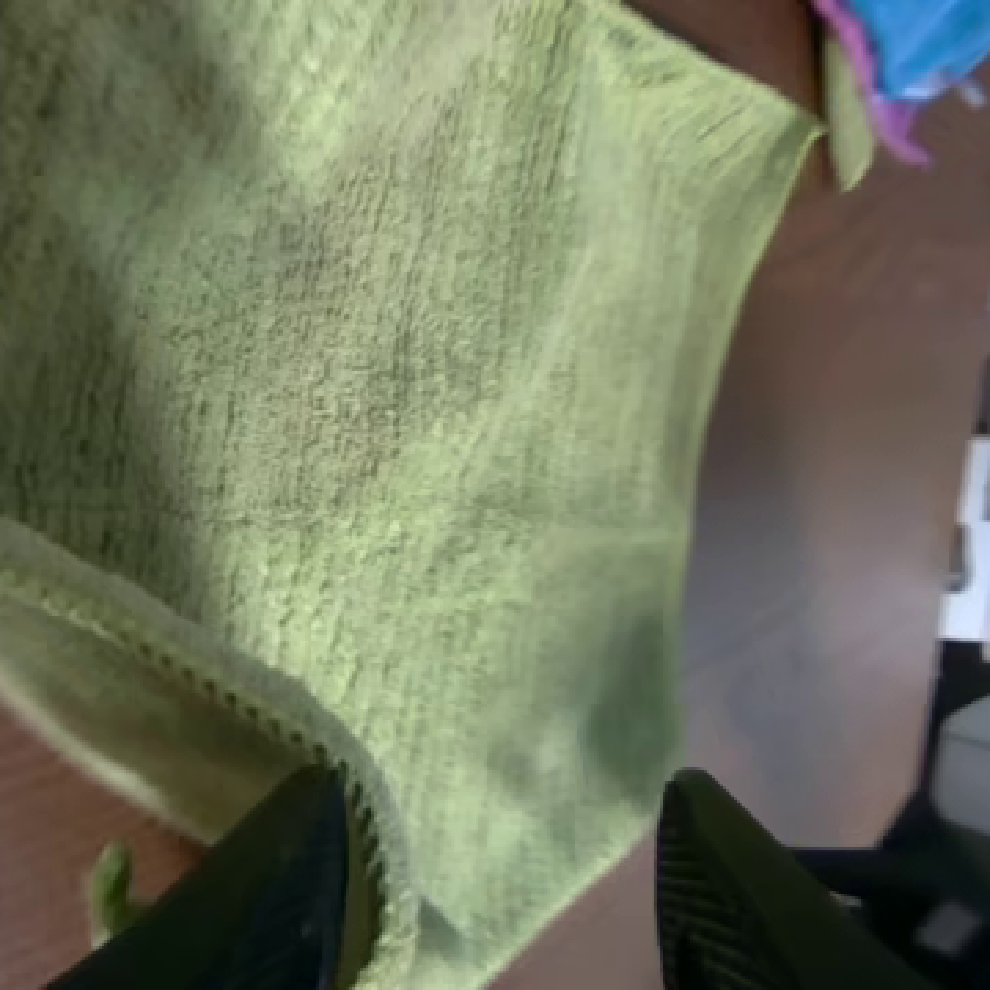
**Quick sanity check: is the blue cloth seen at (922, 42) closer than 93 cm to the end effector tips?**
Yes.

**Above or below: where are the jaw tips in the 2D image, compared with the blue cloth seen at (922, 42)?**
Below.

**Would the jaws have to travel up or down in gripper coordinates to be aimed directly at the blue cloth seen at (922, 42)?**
Up.

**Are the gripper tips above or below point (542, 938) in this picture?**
Above.

